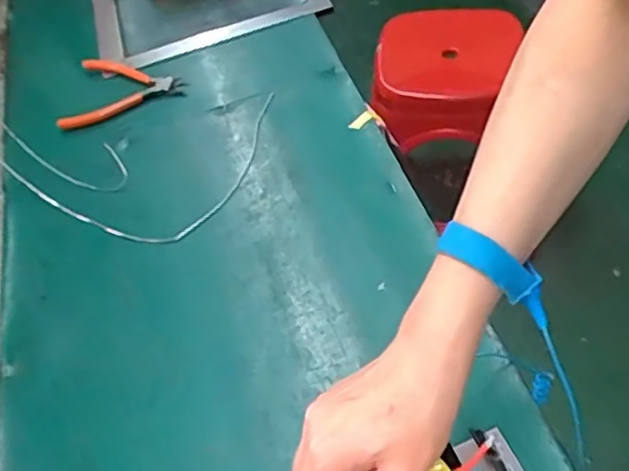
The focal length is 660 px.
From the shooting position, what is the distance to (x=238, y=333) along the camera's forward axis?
0.544m

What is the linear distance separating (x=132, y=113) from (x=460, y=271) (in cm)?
52.3

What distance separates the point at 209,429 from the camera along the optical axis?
19.41 inches

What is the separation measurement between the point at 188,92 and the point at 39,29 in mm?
424

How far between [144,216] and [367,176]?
21.9 cm

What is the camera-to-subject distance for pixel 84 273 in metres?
0.606

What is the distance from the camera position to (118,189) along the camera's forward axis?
677 mm

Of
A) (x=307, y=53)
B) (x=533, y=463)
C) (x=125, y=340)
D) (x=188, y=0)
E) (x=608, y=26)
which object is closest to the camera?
(x=608, y=26)

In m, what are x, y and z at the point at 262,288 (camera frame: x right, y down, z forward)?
(-0.045, 0.045, 0.571)

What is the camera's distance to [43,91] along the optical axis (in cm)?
113.6

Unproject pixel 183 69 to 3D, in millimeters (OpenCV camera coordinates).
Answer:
(-158, -200, 797)

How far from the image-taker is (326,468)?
35.2 cm

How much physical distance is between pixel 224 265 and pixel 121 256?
107 millimetres

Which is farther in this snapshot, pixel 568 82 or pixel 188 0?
pixel 188 0

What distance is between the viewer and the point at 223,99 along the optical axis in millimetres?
754

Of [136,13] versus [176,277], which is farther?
[136,13]

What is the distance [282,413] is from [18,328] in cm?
24.9

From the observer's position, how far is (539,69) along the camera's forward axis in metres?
0.357

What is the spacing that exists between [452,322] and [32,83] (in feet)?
3.288

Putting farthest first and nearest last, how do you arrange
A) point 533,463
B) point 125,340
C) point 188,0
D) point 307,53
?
point 188,0 > point 307,53 > point 125,340 > point 533,463

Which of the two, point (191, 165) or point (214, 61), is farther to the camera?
point (214, 61)

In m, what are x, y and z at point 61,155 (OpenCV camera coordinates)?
(-0.275, -0.087, 0.719)

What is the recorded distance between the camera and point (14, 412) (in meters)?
0.527
